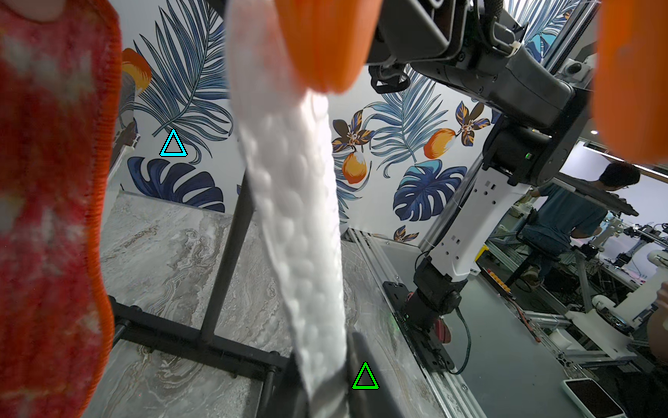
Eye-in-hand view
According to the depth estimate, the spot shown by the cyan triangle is fifty-five centimetres from the camera.
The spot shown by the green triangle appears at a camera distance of seven centimetres.
